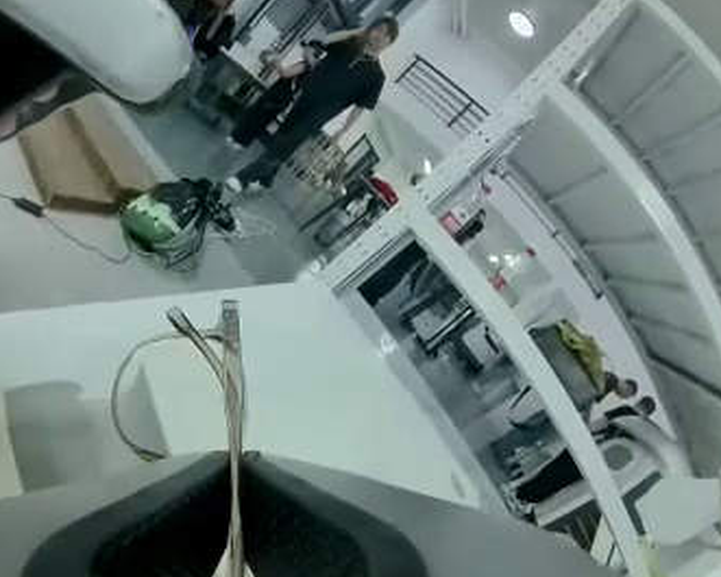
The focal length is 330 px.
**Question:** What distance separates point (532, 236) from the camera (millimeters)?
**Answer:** 5642 millimeters

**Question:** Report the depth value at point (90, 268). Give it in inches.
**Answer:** 41.6 inches

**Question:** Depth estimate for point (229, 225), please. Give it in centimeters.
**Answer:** 155.9 centimeters

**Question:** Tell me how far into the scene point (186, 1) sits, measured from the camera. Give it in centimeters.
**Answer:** 200.9 centimeters

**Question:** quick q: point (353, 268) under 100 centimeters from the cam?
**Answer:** Yes

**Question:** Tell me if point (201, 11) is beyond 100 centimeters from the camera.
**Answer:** Yes

